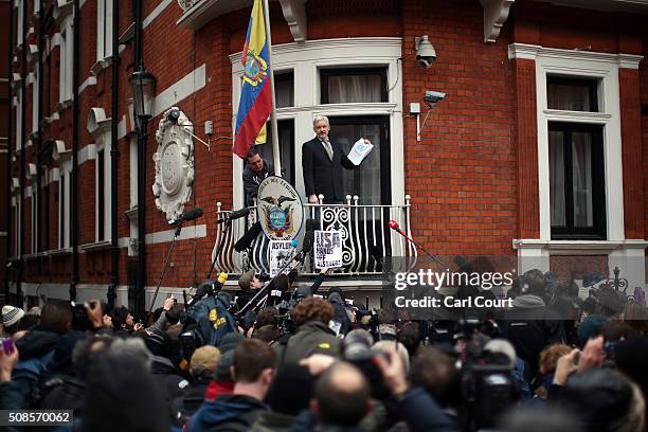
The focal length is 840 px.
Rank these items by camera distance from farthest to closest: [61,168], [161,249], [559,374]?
[61,168] > [161,249] > [559,374]

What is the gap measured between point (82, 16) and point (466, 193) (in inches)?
487

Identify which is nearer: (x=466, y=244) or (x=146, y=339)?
(x=146, y=339)

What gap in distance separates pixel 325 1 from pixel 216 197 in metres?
3.09

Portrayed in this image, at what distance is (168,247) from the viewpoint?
44.9ft

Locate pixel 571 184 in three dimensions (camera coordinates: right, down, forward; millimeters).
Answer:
(3389, -428, 11453)

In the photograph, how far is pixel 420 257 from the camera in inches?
373

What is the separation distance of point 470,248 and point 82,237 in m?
11.3

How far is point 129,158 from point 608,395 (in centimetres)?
1375

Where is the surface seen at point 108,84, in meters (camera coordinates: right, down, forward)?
(-4.46, -2.73, 17.30)

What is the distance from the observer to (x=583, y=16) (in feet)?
36.9

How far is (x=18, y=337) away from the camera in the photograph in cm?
609

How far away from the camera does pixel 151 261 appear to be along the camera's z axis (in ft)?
47.7

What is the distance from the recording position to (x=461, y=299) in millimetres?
6102

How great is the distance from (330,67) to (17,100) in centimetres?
2166

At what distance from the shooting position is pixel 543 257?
9812mm

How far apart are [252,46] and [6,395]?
6.11m

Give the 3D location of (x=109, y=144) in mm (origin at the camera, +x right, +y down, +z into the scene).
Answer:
(-4430, -1477, 17266)

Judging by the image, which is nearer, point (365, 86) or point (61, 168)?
point (365, 86)

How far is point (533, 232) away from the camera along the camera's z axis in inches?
428

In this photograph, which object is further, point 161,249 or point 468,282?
point 161,249

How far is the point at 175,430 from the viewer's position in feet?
16.1

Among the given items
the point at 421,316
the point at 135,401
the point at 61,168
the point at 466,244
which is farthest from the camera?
the point at 61,168
